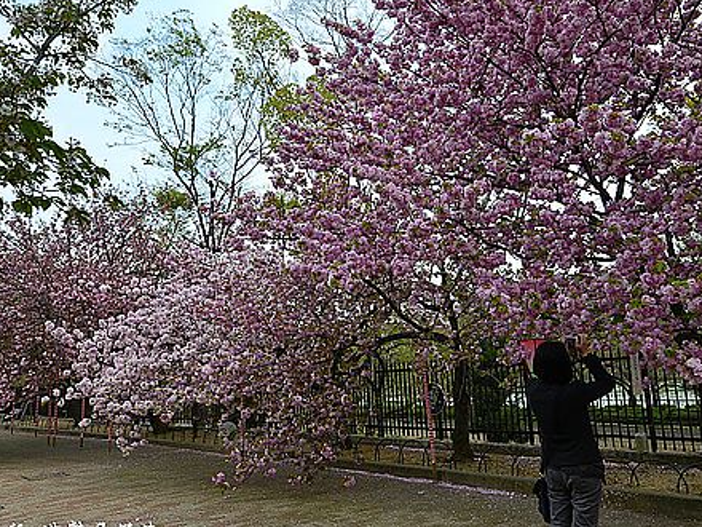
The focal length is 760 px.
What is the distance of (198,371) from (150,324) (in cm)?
284

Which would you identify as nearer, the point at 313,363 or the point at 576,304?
the point at 576,304

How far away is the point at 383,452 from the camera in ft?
41.7

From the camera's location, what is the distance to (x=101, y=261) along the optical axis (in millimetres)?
19130

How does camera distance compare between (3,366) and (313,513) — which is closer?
(313,513)

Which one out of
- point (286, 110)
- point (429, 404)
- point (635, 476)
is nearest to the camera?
point (635, 476)

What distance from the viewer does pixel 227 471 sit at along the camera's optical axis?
1282 cm

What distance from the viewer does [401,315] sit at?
32.3ft

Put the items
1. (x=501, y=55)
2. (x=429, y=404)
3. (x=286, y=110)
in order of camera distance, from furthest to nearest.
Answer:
(x=286, y=110)
(x=429, y=404)
(x=501, y=55)

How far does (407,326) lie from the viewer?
10716 mm

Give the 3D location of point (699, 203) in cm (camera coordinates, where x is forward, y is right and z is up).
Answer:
(659, 305, 52)

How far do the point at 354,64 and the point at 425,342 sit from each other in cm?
374

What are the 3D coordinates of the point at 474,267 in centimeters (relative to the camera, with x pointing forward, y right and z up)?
(771, 126, -4)

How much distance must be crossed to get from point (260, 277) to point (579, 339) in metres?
5.70

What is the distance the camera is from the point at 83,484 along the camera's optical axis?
12597mm

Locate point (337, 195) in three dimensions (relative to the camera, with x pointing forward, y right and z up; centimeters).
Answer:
(881, -15, 78)

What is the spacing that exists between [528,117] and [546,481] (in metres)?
3.90

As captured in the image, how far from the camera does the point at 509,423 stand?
39.7ft

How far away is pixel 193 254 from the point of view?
15310mm

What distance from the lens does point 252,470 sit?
33.4ft

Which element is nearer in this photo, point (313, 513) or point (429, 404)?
point (313, 513)

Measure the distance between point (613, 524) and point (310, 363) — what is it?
4315 millimetres

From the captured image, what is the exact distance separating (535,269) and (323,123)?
412 cm
